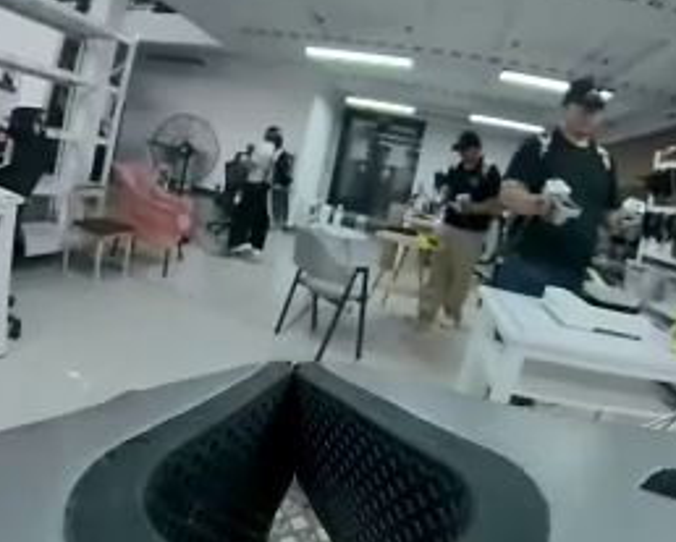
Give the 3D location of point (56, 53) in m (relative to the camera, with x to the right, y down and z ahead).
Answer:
(-3.726, -2.733, 3.882)

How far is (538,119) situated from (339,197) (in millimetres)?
2908

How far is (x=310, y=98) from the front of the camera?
450.8 centimetres

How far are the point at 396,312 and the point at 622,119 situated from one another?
13.588ft

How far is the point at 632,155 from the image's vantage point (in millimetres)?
4344

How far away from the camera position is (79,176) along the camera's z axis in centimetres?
283.9

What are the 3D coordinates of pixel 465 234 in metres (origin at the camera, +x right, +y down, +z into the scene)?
(1.101, -0.291, 3.419)

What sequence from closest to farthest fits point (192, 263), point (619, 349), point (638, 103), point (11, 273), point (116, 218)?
point (619, 349) → point (11, 273) → point (116, 218) → point (192, 263) → point (638, 103)

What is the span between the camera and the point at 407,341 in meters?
3.04

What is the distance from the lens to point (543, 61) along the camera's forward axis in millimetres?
3850

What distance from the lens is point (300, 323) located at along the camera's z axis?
113.67 inches

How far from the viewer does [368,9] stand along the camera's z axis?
3.37m

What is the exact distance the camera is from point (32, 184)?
4.981 feet

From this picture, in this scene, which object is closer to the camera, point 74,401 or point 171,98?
point 74,401

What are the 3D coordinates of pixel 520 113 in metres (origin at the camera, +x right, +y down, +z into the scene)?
(2.505, -1.993, 4.878)

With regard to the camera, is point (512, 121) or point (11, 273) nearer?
point (11, 273)

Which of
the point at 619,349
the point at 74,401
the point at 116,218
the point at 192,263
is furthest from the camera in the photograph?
the point at 192,263

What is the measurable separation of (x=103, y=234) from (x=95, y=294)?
0.41 meters

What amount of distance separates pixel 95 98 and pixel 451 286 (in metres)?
3.50

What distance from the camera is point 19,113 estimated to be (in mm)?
1487

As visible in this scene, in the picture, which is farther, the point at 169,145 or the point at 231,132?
the point at 231,132

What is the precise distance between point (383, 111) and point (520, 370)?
171.14 inches

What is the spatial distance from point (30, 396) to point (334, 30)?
4.53m
